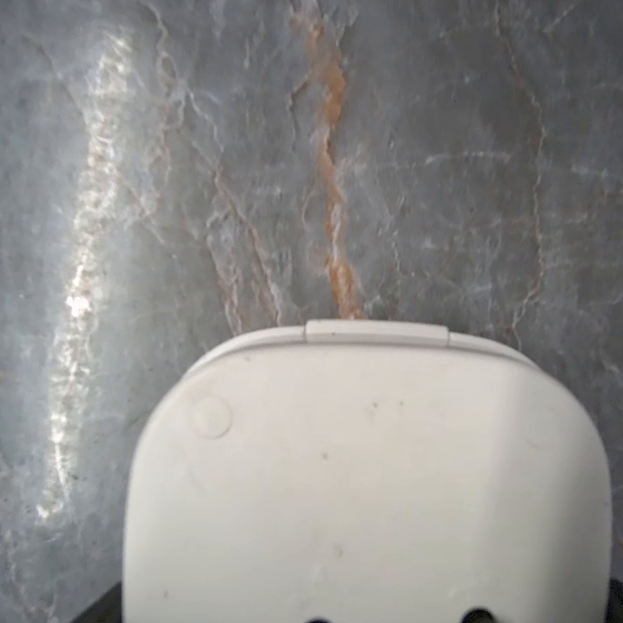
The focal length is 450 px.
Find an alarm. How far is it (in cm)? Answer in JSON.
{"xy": [363, 463], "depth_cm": 7.2}
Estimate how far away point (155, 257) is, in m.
0.114
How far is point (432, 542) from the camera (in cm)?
7.2
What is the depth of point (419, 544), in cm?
7.2
